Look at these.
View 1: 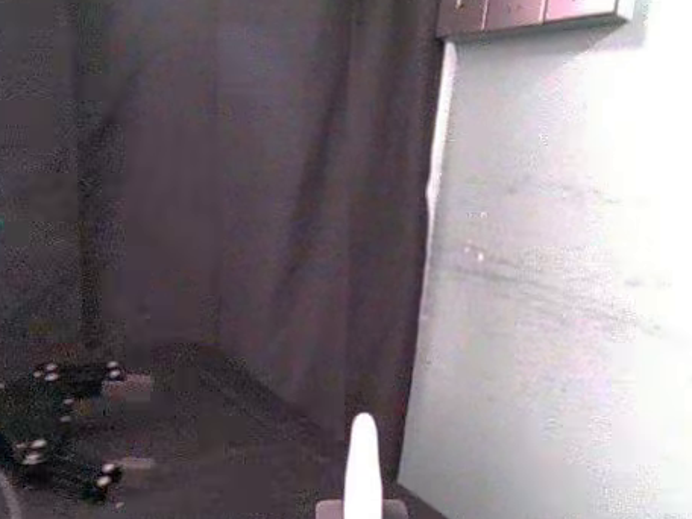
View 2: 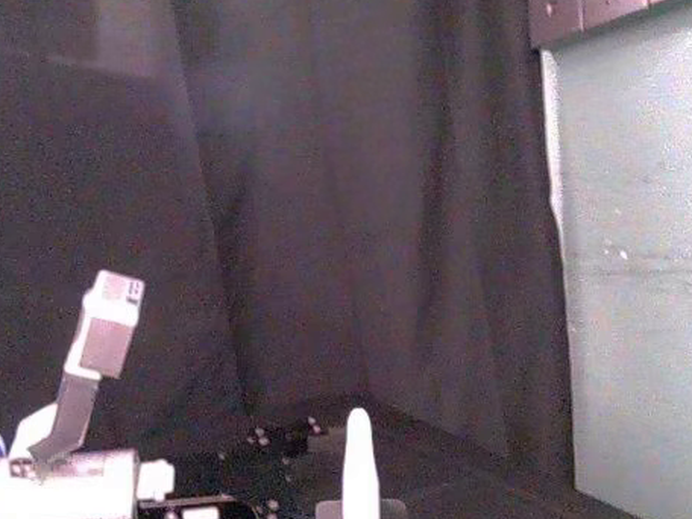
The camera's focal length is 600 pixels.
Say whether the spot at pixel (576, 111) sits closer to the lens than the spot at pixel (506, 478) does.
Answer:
nope
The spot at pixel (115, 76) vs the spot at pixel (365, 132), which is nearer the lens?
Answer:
The spot at pixel (115, 76) is closest.
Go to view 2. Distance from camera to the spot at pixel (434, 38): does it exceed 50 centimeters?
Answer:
yep
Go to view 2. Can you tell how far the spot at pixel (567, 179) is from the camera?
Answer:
88.0 centimeters, roughly.
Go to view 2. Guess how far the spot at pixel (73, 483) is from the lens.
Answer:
Depth: 33.6 centimeters.
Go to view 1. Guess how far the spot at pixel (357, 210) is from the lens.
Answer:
Looks like 89.0 centimeters.
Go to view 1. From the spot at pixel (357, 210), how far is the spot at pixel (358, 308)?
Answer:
~15.0 centimeters
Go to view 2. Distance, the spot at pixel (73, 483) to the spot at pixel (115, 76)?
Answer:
It's about 54.2 centimeters.
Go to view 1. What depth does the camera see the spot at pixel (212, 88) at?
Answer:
Close to 79.8 centimeters.
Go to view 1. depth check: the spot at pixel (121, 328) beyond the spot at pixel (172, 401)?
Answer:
yep
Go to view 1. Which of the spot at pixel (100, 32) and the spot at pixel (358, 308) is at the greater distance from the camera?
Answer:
The farther one is the spot at pixel (358, 308).
